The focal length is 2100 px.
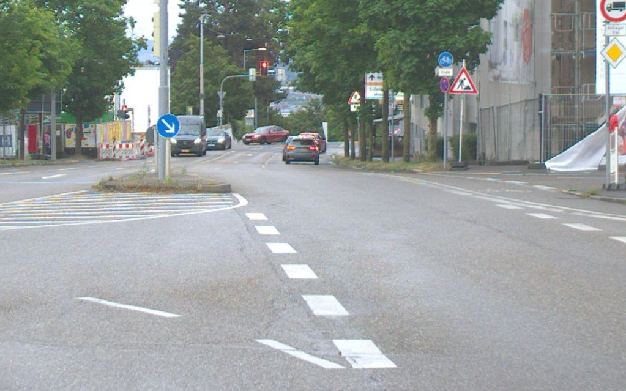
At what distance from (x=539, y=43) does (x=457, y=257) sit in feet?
146

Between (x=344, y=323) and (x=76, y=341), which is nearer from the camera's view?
(x=76, y=341)

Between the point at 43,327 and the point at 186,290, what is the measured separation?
2.56m

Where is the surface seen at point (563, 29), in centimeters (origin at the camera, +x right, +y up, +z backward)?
(716, 471, -6012)

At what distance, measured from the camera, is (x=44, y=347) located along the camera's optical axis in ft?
40.7

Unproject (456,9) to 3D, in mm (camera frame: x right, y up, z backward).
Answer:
(4064, 5220, -59296)

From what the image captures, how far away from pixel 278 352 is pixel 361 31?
65318 millimetres

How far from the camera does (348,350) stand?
12.7m

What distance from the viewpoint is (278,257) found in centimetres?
2006

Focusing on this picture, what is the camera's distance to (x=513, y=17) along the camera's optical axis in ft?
230

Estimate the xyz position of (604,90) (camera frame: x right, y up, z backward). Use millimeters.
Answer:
(8563, 3068, -61905)

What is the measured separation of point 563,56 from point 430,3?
13.5 feet

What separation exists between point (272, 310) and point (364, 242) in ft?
24.3

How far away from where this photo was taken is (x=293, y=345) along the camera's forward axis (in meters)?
12.9

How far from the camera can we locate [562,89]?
60.5m

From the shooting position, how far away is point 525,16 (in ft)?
221

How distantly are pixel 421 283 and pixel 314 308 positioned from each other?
7.90ft

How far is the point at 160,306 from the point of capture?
15203 mm

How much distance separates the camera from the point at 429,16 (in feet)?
202
